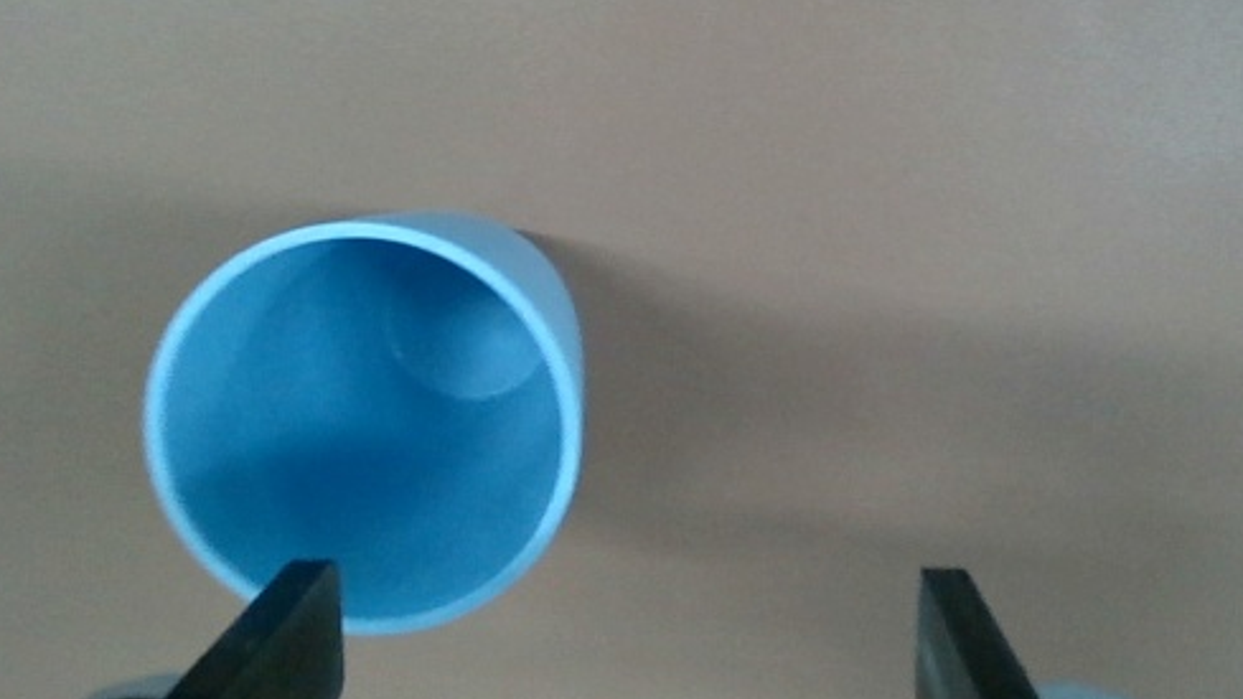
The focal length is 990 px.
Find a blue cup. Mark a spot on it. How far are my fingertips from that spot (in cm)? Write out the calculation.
Where the fingertips would meet: at (637, 591), depth ≈ 16.4 cm
Blue cup: at (367, 400), depth ≈ 26.4 cm
Ahead = object depth - fingertip depth = 26.4 - 16.4 = 10.0 cm
Right of the fingertips ≈ -7.9 cm
Down from the fingertips ≈ -1.5 cm
Distance = sqrt(ahead^2 + right^2 + down^2) = sqrt(10.0^2 + (-7.9)^2 + (-1.5)^2) = 12.8 cm
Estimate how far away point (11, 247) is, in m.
0.274
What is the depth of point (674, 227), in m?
0.283
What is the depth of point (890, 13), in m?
0.277
